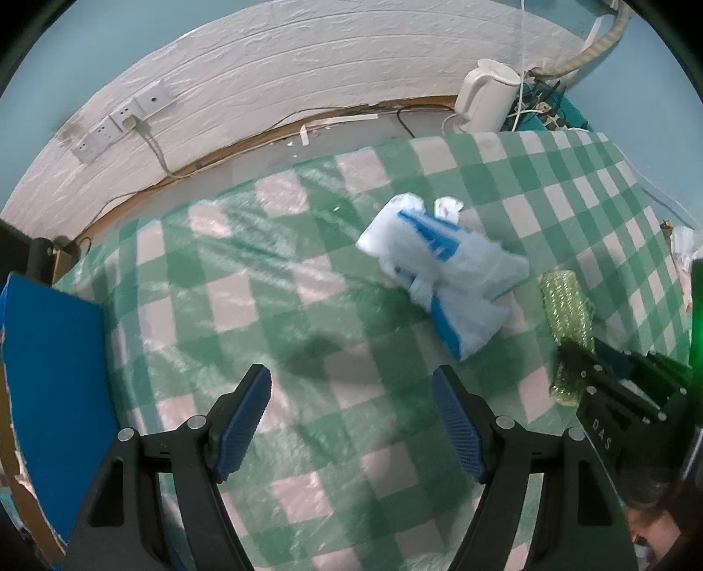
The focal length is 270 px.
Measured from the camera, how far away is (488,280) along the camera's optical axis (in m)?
0.128

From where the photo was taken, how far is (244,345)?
15.9cm

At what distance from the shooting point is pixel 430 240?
13.4 centimetres

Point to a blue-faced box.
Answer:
[56,387]

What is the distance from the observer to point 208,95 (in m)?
0.449

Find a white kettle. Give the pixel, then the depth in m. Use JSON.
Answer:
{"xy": [483, 96], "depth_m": 0.464}

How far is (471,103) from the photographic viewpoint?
0.497 meters

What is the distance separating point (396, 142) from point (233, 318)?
0.564ft

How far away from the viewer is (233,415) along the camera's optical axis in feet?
0.246

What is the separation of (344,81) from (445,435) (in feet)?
2.515

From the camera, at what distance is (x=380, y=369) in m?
0.163

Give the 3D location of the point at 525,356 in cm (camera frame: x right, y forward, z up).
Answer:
(12.9, 16.3, -4.4)

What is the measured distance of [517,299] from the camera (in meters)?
0.173

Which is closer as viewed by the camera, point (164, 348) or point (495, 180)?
point (164, 348)

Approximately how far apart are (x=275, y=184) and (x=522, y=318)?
20.4 cm

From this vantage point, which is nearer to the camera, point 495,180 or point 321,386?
point 321,386

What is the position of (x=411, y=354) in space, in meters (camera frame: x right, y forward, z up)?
(0.039, 0.165, -0.037)

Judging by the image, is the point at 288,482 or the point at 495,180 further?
the point at 495,180

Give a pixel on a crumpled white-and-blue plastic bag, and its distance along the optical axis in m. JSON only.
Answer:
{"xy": [443, 269], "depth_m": 0.134}

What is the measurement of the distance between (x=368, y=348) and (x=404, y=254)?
2.45 inches
